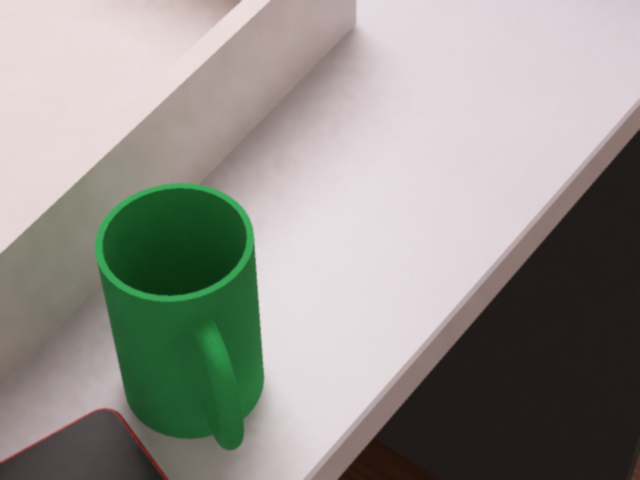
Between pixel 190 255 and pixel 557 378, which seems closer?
pixel 190 255

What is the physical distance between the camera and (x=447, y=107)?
744 mm

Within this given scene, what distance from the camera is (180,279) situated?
2.001 ft

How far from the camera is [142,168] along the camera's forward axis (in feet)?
2.126

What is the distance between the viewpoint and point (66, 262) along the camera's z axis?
24.52 inches

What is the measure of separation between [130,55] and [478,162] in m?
0.218

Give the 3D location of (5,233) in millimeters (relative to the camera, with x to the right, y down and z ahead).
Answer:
(-140, -3, 581)

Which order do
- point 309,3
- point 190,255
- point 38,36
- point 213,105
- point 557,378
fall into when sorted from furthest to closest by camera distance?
point 557,378 → point 38,36 → point 309,3 → point 213,105 → point 190,255

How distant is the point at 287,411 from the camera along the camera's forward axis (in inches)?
23.87

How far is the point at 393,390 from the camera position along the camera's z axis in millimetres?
622

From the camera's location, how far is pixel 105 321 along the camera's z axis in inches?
25.31

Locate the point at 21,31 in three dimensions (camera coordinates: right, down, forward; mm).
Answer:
(-180, -126, 788)

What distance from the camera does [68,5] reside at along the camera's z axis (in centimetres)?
80.5

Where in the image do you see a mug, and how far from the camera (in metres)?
(181,329), 0.537 metres

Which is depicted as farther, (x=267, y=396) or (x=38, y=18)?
(x=38, y=18)

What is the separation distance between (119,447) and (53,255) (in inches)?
3.78

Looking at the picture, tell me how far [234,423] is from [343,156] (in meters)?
0.227

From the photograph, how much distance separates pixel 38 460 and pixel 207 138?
0.655 ft
